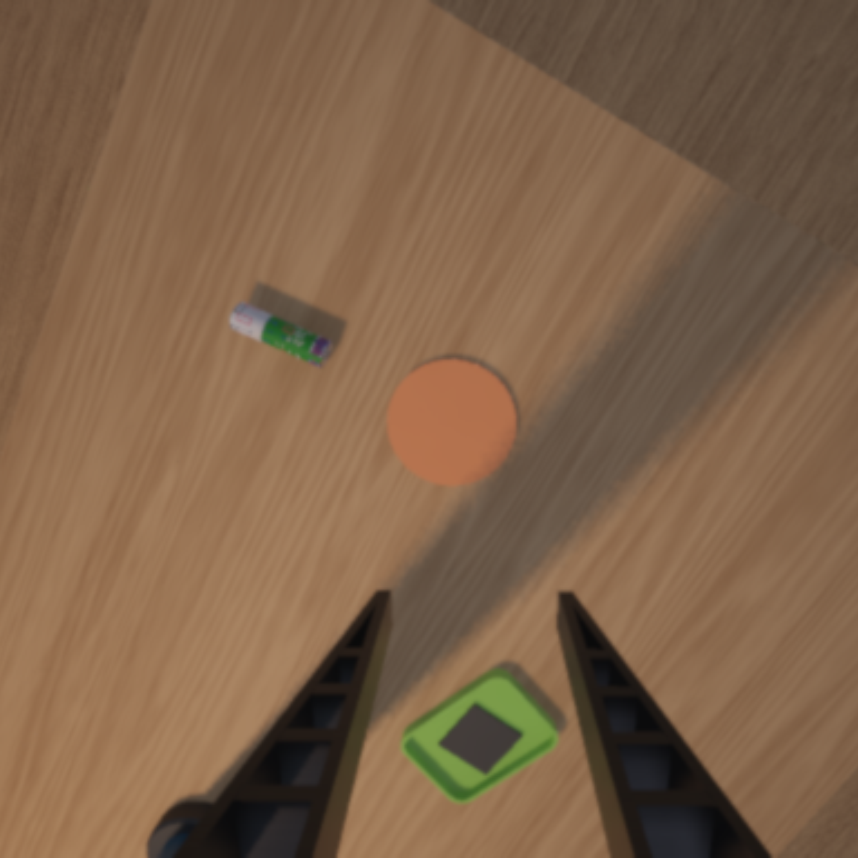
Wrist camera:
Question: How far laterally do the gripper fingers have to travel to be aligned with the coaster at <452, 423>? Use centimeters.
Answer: left by 1.7 centimeters

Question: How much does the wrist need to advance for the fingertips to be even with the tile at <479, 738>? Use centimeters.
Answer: 25.0 centimeters

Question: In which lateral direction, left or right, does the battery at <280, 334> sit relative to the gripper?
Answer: left

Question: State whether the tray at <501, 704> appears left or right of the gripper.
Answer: right

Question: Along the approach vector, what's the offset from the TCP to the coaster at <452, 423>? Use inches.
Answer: 10.1 inches

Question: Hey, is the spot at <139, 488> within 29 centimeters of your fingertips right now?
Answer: no

